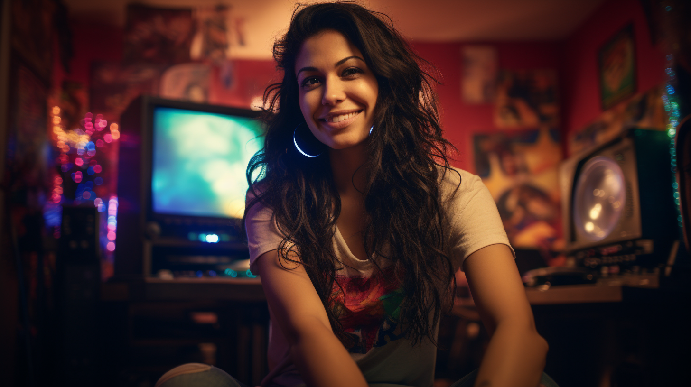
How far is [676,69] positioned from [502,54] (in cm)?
213

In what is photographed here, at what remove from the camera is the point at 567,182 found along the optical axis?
1.90 meters

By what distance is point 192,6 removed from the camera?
3117mm

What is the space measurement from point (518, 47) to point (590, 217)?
2.13 metres

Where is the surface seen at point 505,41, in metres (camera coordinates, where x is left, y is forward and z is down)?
(-1.26, 3.42, -1.20)

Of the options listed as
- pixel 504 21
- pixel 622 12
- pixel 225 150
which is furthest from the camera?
pixel 504 21

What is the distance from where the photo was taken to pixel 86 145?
5.80ft

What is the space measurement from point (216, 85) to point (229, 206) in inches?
76.5

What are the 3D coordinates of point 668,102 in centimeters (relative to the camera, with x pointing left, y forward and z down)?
(-105, 141, -30)

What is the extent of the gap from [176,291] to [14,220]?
855mm

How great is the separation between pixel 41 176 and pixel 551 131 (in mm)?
3244

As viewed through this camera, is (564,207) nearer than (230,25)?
Yes

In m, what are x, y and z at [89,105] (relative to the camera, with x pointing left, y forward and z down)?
(1.86, 3.17, -0.64)

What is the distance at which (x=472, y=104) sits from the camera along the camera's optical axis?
3.37 metres

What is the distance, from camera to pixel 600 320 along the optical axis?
57.0 inches

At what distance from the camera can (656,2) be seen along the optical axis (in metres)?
2.02

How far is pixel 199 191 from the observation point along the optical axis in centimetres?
171

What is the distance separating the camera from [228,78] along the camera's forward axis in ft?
11.3

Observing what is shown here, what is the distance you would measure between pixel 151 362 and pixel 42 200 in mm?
1055

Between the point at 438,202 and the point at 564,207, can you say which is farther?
the point at 564,207

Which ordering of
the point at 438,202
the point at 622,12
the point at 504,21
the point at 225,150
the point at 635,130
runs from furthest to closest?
the point at 504,21, the point at 622,12, the point at 225,150, the point at 635,130, the point at 438,202

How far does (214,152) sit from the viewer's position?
177 centimetres

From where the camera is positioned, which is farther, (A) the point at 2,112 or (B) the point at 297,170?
(A) the point at 2,112
